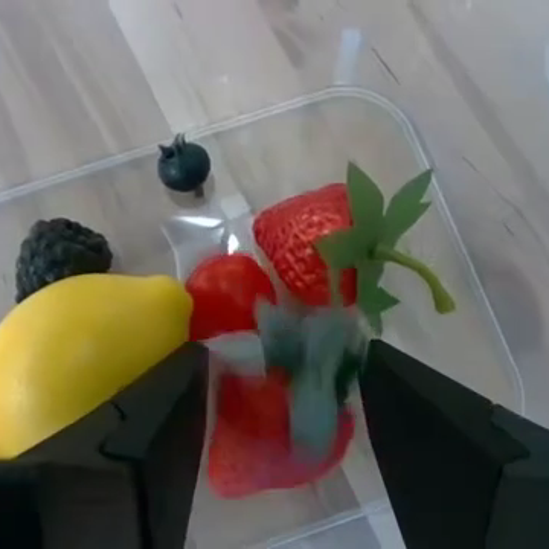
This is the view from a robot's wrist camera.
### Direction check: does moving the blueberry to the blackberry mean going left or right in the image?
left

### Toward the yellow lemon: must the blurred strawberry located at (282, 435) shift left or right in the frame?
left

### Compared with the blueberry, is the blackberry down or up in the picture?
down

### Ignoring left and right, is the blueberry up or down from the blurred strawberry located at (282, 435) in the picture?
up

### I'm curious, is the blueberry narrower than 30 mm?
Yep.

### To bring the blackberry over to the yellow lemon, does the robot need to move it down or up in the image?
down

